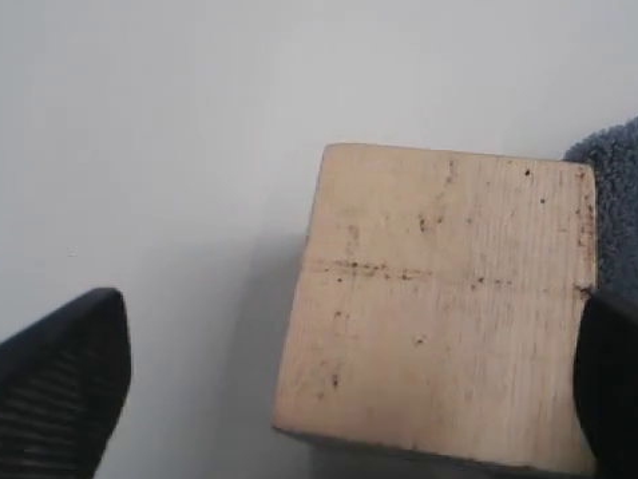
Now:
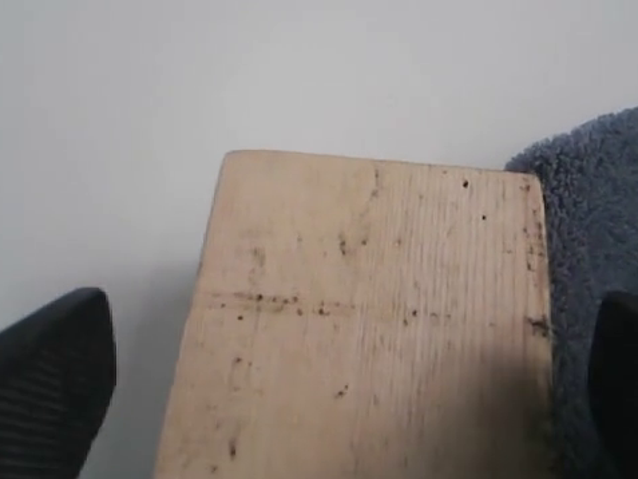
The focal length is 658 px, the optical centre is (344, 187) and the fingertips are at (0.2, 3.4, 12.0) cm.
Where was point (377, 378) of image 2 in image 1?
[449, 330]
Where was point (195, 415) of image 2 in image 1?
[306, 354]
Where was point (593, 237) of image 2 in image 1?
out of view
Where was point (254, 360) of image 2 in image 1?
[351, 313]
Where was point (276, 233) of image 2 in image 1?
[367, 213]
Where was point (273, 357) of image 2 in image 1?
[366, 312]
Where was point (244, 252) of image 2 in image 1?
[341, 228]
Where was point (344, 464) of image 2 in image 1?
[422, 396]
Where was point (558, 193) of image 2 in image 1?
[611, 179]
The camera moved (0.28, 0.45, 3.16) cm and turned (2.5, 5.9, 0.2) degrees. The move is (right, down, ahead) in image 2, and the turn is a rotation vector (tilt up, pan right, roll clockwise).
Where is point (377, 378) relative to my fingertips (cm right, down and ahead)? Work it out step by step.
Match in image 1: (449, 330)
Lens distortion: small
Corrected for the turn = (449, 330) rotated by (-2.5, -5.9, -0.2) degrees = (382, 358)
Parallax in y = 358 - 378 = -20 px
Pixels from centre = 358 - 187 = 171 px
Depth = (focal length * move down - pixels from centre * move ahead) / parallax = (658 * 0.45 - 171 * 3.16) / (-20) = (296.1 - 540.36) / (-20) = -244.26 / (-20) = 12.2 cm
Right of the camera = (x - centre x) * depth / focal length = (377 - 344) * 12.2 / 658 = 0.6 cm
Down from the camera = (y - centre y) * depth / focal length = (378 - 187) * 12.2 / 658 = 3.5 cm
From the fingertips = (right, down, depth) - fingertips = (0.6, 3.5, 12.2) - (0.2, 3.4, 12.0) = (0.4, 0.1, 0.2) cm
Between the fingers? yes
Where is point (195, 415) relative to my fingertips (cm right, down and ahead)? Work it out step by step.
Match in image 1: (306, 354)
Lens distortion: small
Corrected for the turn = (306, 354) rotated by (-2.5, -5.9, -0.2) degrees = (237, 387)
Parallax in x = 237 - 195 = 42 px
Pixels from centre = 237 - 344 = -107 px
Depth = (focal length * move right - pixels from centre * move ahead) / parallax = (658 * 0.28 - (-107) * 3.16) / 42 = (184.24 - (-338.12)) / 42 = 522.36 / 42 = 12.4 cm
Right of the camera = (x - centre x) * depth / focal length = (195 - 344) * 12.4 / 658 = -2.8 cm
Down from the camera = (y - centre y) * depth / focal length = (415 - 187) * 12.4 / 658 = 4.3 cm
From the fingertips = (right, down, depth) - fingertips = (-2.8, 4.3, 12.4) - (0.2, 3.4, 12.0) = (-3.0, 0.9, 0.4) cm
Between the fingers? maybe
